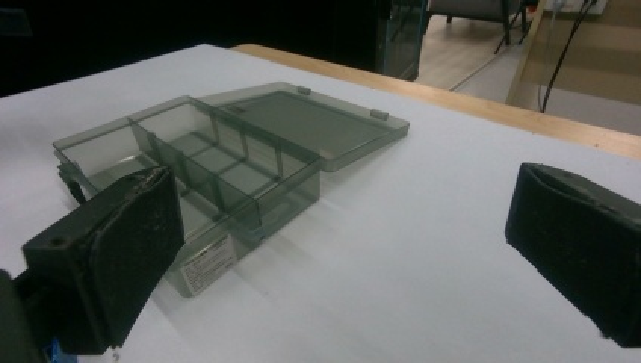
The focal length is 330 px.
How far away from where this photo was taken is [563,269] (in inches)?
2.77

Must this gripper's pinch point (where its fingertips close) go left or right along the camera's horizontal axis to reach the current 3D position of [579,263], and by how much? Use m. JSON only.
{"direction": "right", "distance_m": 0.044}

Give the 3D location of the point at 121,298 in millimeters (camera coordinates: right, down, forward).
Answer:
(-38, 22, 62)

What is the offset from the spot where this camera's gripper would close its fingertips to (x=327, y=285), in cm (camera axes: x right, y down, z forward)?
(-0.4, 5.8, 9.3)

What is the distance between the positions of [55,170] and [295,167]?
0.249m

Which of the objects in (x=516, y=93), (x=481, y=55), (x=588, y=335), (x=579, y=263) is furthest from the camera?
(x=481, y=55)

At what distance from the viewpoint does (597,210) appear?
62 millimetres

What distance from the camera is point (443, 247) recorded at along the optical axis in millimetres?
224

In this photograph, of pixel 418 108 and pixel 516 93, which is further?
pixel 516 93

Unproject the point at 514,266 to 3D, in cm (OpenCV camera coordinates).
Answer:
(12.3, 5.4, 20.7)

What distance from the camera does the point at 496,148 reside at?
12.55 inches

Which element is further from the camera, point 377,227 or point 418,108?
point 418,108

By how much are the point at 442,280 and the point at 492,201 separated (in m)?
0.093

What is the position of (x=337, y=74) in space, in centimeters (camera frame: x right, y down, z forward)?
(3.0, -17.6, 54.5)

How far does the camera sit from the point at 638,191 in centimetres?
25.8

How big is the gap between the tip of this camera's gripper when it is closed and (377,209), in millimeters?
152

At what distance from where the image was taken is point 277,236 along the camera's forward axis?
0.241 meters

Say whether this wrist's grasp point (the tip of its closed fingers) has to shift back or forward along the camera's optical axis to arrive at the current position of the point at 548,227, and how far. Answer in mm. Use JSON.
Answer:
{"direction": "back", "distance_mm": 40}

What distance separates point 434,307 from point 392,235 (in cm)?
6.1

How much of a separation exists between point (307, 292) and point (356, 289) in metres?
0.030

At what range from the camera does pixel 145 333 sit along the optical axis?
0.607 feet

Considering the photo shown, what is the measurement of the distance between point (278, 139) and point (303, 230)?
0.269ft

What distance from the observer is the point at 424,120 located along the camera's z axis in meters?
0.375

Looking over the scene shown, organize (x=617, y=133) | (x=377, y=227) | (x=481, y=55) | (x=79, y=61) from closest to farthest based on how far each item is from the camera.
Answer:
(x=377, y=227) → (x=617, y=133) → (x=79, y=61) → (x=481, y=55)

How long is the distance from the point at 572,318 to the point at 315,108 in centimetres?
31.4

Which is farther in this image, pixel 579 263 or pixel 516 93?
pixel 516 93

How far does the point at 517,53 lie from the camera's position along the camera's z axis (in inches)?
105.82
